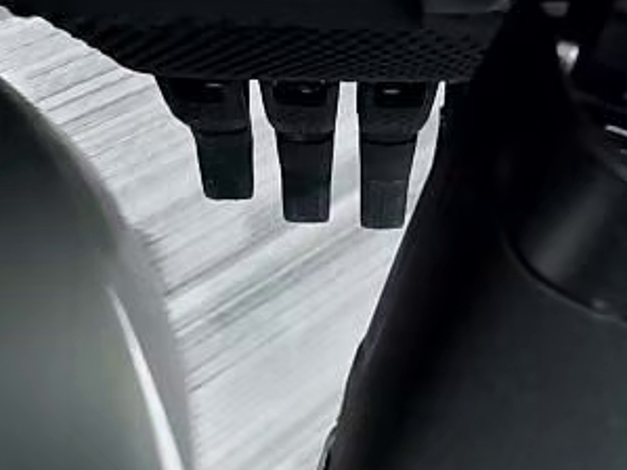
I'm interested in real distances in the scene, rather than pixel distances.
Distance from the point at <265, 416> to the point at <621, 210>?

0.574 m.

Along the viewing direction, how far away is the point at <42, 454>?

0.107 m.

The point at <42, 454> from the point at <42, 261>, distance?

0.032 m.

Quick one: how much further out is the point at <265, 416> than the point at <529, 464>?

0.532 m.

